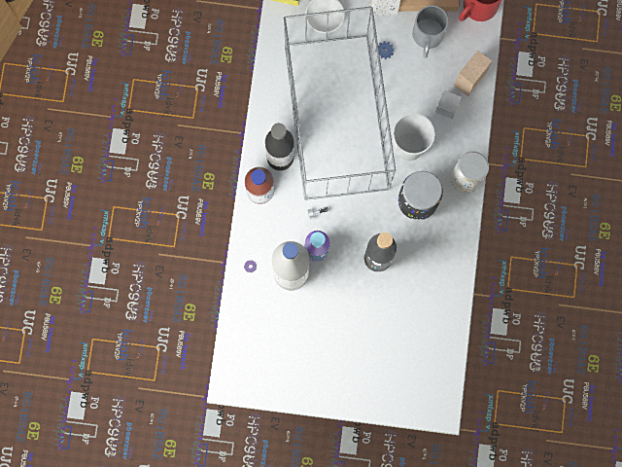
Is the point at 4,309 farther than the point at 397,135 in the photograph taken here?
Yes

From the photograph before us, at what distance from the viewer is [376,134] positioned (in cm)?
276.2

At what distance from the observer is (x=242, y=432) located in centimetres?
350.2

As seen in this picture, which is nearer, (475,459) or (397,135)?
(397,135)

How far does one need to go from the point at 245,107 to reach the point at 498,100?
2.418 ft

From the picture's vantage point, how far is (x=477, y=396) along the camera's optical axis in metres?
3.525

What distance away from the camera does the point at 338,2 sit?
9.151 feet

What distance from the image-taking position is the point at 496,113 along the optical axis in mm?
3671

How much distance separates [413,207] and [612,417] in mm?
1225

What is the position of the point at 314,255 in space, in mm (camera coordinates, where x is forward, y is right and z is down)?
(2636, 7, 46)

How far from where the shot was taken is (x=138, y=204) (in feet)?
11.855

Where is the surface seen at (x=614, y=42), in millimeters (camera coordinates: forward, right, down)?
(3712, 895, -562)

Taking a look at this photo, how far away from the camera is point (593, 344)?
11.658ft

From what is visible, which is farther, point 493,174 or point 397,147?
point 493,174

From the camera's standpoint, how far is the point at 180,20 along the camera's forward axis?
3.713 metres

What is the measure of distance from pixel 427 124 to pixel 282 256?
0.454 m

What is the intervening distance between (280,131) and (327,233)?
0.300 m
